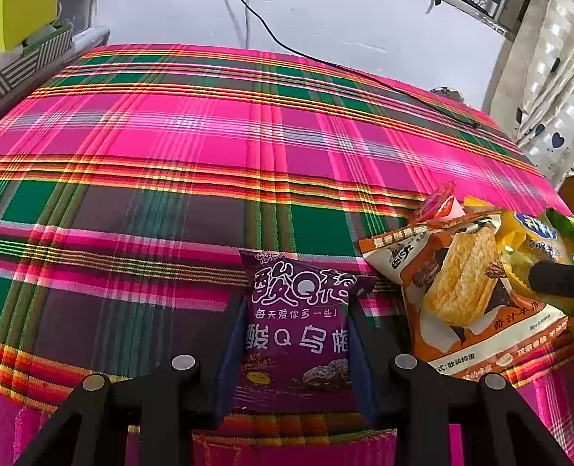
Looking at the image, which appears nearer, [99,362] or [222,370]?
[222,370]

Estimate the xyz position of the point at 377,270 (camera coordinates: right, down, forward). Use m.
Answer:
(0.051, 0.021, 0.167)

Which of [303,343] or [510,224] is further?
[510,224]

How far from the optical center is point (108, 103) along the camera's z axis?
0.237m

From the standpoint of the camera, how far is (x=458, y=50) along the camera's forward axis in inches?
22.87

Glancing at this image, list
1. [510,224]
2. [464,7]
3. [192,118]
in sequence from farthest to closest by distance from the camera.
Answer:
[464,7] > [192,118] > [510,224]

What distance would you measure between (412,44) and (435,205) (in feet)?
2.054

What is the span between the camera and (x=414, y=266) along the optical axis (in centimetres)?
13.9

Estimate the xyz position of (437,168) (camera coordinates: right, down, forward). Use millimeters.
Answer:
(149, -64, 274)

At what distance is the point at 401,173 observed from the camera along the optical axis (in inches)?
9.81

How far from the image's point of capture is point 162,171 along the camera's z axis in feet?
0.617

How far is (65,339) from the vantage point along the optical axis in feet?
0.345

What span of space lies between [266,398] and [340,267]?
0.280 feet

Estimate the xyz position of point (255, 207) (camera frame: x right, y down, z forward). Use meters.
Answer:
(-0.019, -0.015, 0.184)

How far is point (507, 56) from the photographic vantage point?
553mm

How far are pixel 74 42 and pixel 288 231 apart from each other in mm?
578

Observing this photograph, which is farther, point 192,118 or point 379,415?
point 192,118

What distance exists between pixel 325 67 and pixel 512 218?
379 mm

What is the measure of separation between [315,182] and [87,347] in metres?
0.174

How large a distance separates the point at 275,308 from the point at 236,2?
0.660 m

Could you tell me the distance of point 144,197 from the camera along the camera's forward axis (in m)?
0.170

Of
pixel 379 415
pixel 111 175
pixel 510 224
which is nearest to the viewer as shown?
pixel 379 415

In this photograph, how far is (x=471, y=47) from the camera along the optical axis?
1.864ft
